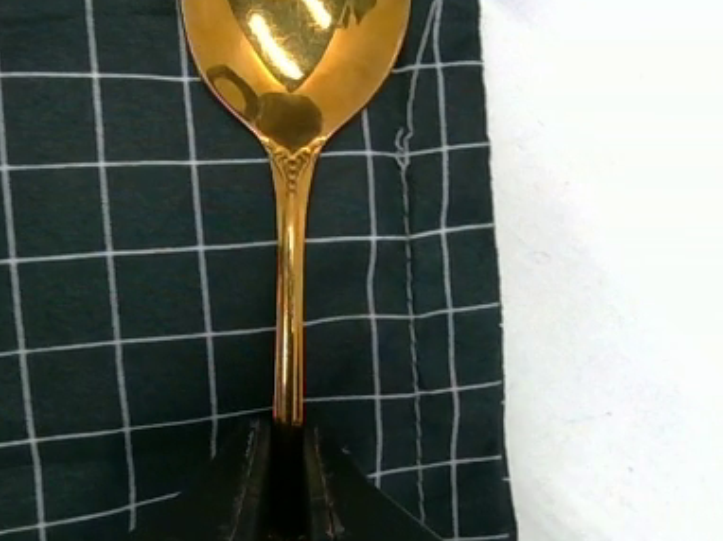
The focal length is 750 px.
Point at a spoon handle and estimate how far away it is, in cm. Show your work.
Pixel: (294, 165)
Opposite edges: (294, 152), (294, 426)
Size in pixels = 426 − 152 = 274 px
Actual size ≈ 5.1 cm
Depth = focal length × actual size / size in pixels = 750 × 5.1 / 274 = 14.0 cm
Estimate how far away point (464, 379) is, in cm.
15.4
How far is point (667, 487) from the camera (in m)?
0.169
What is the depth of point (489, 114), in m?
0.154
